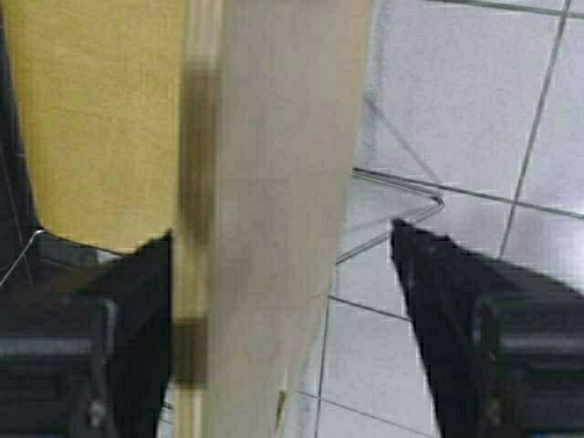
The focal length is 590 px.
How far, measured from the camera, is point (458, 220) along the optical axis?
0.935 meters

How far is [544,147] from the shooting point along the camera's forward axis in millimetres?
832

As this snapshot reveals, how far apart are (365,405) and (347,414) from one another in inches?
2.29

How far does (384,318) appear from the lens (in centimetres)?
108.3

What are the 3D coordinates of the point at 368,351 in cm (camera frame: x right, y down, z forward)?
(9.9, 28.4, 113.8)

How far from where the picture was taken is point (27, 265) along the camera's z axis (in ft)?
4.483

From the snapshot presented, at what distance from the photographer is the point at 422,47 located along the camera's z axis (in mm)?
832

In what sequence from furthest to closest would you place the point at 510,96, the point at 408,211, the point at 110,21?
1. the point at 408,211
2. the point at 510,96
3. the point at 110,21

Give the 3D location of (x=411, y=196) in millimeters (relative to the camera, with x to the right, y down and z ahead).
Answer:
(153, -14, 946)

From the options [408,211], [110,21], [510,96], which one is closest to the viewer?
[110,21]

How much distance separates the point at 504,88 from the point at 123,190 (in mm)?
524

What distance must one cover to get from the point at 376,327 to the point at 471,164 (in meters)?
0.381

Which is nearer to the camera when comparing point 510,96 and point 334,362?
point 510,96

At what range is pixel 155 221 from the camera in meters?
0.647

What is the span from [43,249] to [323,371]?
70.0cm

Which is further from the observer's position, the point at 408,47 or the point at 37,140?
the point at 408,47

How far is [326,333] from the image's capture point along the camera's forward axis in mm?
1164

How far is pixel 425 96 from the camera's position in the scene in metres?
0.862

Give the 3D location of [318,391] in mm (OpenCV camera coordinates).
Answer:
(4, 397, 1247)

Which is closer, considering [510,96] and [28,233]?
[510,96]

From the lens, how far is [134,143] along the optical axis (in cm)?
60.8

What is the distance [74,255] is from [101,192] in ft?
2.460

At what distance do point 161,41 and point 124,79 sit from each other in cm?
6.1
